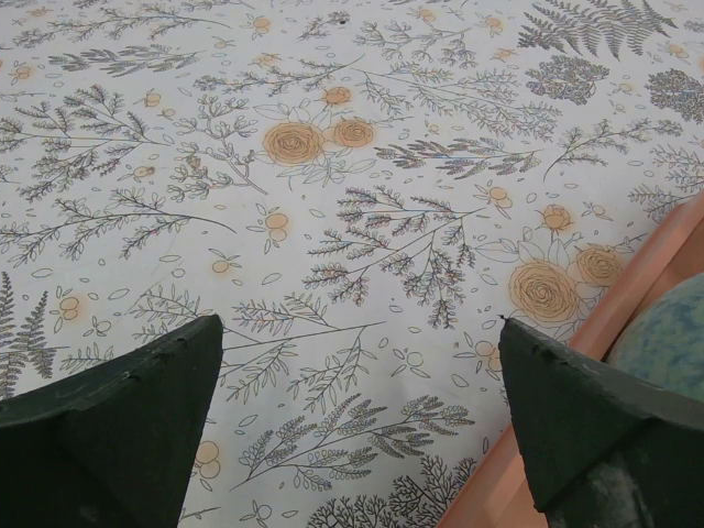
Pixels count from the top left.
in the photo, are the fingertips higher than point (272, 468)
Yes

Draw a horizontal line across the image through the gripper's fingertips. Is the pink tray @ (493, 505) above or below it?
Below

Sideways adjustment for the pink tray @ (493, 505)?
Right by 5.0 centimetres

